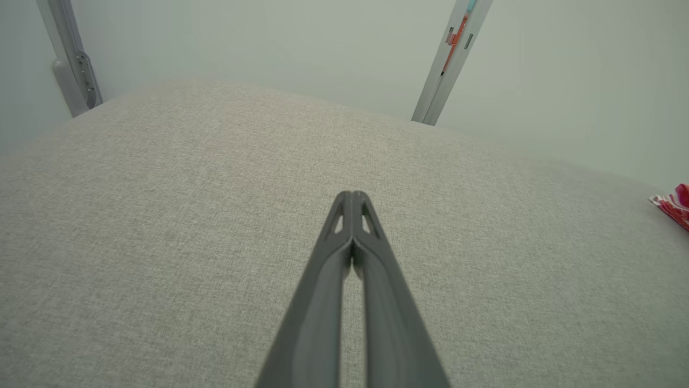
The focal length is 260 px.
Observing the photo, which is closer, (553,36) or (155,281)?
(155,281)

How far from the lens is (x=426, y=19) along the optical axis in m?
0.623

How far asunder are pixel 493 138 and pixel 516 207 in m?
0.576

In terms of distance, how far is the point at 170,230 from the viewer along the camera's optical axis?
0.628 ft

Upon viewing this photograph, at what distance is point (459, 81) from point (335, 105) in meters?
0.448

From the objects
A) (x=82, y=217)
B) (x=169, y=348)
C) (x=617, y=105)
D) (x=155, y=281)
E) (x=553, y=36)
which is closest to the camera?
(x=169, y=348)

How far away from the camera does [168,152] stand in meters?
0.255

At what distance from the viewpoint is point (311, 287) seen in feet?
0.203

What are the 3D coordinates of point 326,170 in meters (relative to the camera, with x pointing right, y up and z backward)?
(-0.018, 0.015, -0.277)

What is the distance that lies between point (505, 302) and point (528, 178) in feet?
0.759

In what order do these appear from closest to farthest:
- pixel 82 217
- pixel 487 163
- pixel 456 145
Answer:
pixel 82 217 < pixel 487 163 < pixel 456 145

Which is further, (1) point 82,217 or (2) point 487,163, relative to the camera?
(2) point 487,163

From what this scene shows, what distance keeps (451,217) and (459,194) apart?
0.045 metres

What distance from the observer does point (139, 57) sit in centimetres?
72.3

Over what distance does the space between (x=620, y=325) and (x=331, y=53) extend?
71.9 cm

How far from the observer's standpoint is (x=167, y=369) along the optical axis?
0.444 feet

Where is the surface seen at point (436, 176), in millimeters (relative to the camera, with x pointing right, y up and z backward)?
(110, 9, -311)

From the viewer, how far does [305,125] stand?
346 mm

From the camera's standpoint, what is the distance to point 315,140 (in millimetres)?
320

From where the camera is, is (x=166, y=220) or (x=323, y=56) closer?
(x=166, y=220)

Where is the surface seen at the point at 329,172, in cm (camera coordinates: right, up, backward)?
(-1.6, 1.3, -27.4)

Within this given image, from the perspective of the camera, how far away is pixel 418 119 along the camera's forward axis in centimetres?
77.1

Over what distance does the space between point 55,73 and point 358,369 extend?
3.098ft
